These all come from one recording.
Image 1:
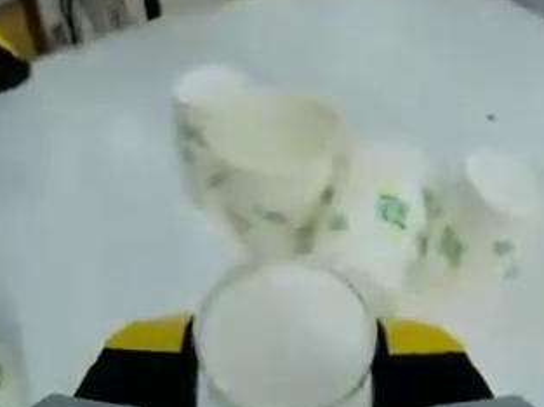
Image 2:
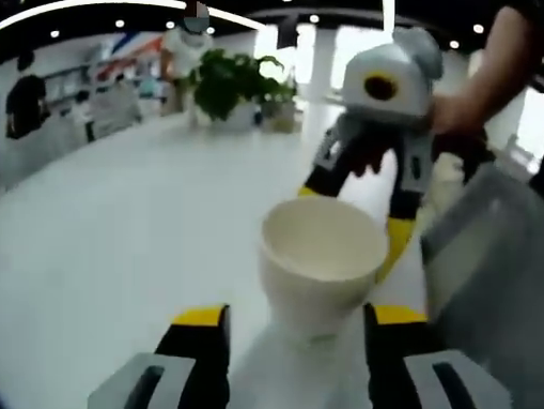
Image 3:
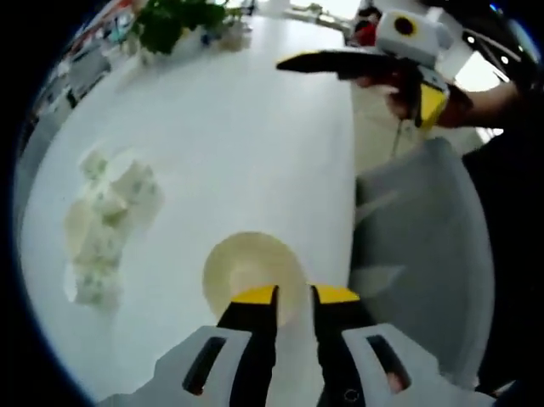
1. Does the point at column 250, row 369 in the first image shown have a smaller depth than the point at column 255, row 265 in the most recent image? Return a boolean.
true
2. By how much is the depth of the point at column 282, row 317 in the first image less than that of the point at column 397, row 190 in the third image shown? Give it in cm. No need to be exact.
12
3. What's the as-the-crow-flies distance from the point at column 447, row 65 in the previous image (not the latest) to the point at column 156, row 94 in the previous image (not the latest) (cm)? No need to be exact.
606
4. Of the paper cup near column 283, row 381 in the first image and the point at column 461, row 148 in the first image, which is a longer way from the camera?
point at column 461, row 148 in the first image
